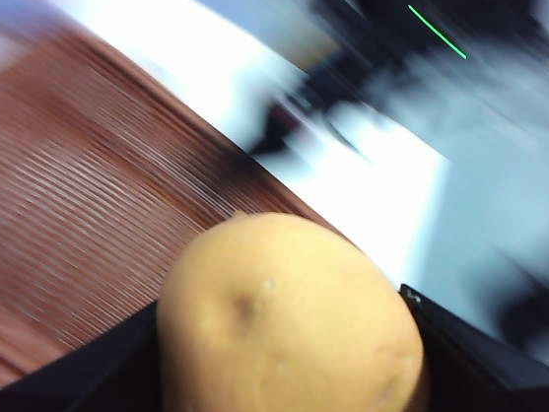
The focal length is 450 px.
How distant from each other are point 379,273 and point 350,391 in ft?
0.113

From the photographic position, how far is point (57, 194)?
371 mm

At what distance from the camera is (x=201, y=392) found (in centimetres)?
8.7

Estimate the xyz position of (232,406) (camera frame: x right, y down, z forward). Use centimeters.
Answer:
(-0.8, 3.7, 8.3)

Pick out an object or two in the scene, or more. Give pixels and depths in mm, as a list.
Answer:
- tan potato (294,339): 85 mm
- blurred basket (77,221): 369 mm

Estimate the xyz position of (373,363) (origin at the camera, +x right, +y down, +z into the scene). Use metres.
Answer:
(0.019, 0.031, 0.088)

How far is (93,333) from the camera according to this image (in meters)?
0.345

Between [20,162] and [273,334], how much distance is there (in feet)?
1.170

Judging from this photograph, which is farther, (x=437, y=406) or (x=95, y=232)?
(x=95, y=232)

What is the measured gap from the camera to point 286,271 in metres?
0.093

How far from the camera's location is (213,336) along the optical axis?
8.9 centimetres

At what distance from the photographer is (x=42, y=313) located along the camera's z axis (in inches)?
13.21

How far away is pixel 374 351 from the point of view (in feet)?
0.291

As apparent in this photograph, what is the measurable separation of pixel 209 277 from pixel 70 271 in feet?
0.972

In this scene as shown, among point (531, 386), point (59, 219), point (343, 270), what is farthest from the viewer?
point (59, 219)

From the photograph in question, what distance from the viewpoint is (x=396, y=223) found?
0.516 m

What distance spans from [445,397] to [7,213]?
0.354 m

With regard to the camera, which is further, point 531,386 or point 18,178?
point 18,178
